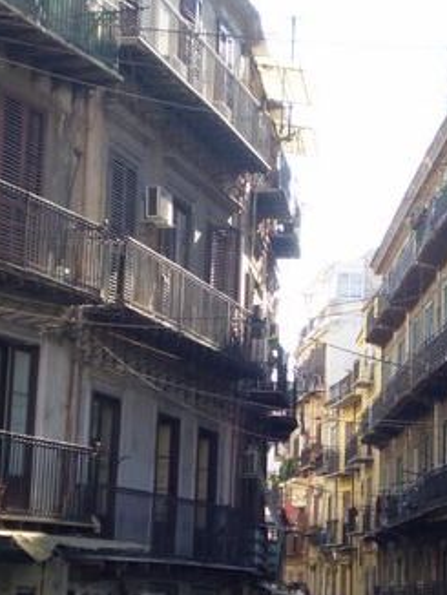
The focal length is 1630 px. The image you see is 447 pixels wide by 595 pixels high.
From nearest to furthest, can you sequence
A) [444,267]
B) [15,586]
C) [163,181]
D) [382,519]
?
[15,586] < [163,181] < [444,267] < [382,519]

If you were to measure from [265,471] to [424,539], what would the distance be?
8.99m

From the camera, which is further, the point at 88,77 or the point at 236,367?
the point at 236,367

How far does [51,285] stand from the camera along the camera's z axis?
24136 mm

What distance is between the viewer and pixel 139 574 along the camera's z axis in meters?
29.0

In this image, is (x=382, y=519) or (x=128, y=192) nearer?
(x=128, y=192)

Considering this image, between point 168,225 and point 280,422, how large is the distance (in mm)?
11059

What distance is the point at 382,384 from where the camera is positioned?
62596 millimetres

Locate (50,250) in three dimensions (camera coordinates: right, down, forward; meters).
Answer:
(-2.59, -0.70, 24.63)

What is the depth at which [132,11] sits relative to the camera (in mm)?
26805

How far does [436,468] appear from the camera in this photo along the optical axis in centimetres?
4380

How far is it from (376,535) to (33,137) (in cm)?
3409

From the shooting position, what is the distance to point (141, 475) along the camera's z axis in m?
29.7

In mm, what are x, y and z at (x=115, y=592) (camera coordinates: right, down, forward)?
(-1839, 5038, 28009)

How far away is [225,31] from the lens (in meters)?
35.4

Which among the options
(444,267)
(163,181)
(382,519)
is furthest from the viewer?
(382,519)

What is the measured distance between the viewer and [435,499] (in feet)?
138

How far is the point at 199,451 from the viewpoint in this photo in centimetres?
3333

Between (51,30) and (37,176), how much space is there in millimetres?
2489

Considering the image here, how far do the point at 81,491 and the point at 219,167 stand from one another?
10.4 metres

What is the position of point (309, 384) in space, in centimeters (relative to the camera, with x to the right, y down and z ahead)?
(413, 418, 7868)

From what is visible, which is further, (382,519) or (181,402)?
(382,519)

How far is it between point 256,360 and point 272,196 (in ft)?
20.1
